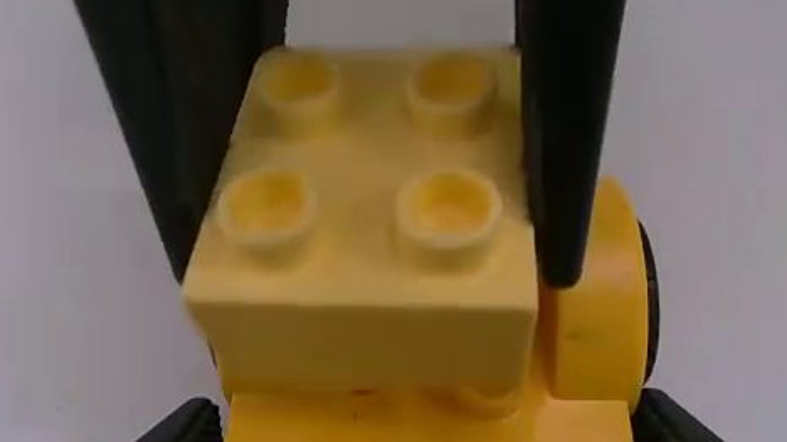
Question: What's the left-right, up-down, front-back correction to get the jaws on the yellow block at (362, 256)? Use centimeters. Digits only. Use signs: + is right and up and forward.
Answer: -0.6, 3.7, -1.2

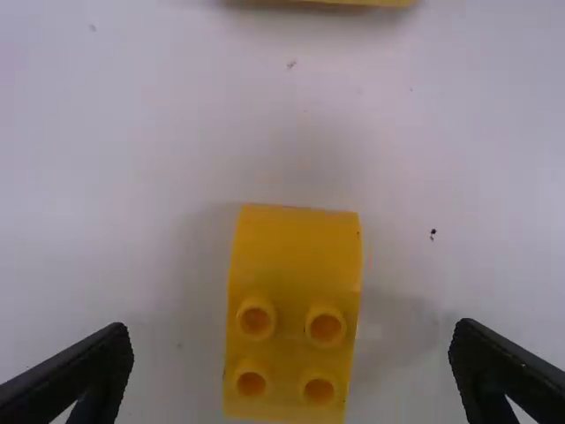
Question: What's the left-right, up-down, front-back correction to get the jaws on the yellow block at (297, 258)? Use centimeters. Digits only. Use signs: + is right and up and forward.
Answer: 0.1, 2.8, -0.2

